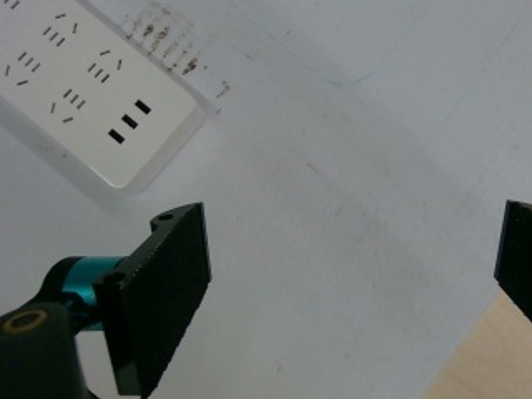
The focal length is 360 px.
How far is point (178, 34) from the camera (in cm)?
29.2
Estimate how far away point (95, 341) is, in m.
0.27
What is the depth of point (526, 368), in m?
0.29
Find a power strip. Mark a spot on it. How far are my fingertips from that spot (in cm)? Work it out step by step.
Where the fingertips would meet: at (342, 220), depth ≈ 11.2 cm
Power strip: at (90, 92), depth ≈ 25.6 cm
Forward = object depth - fingertip depth = 25.6 - 11.2 = 14.4 cm
Right of the fingertips ≈ -16.8 cm
Down from the fingertips ≈ -8.3 cm
Total distance = √(forward² + right² + down²) = √(14.4² + (-16.8)² + (-8.3)²) = 23.6 cm
